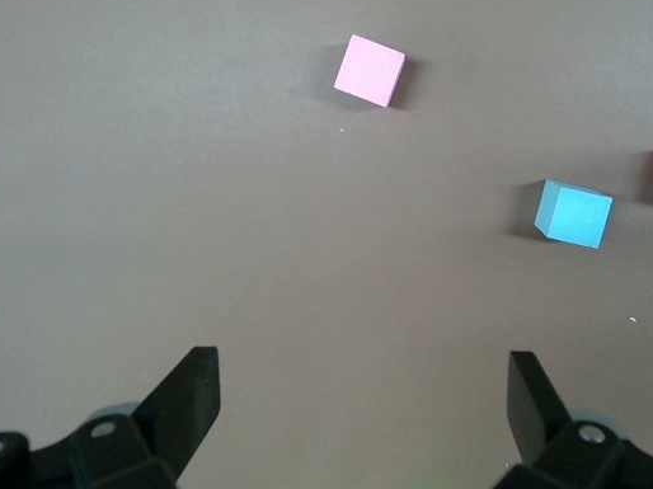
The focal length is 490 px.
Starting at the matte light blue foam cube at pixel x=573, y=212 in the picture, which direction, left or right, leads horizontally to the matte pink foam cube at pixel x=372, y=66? Left.
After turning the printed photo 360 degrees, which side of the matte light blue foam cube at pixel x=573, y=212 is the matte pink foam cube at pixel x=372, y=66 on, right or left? Left.
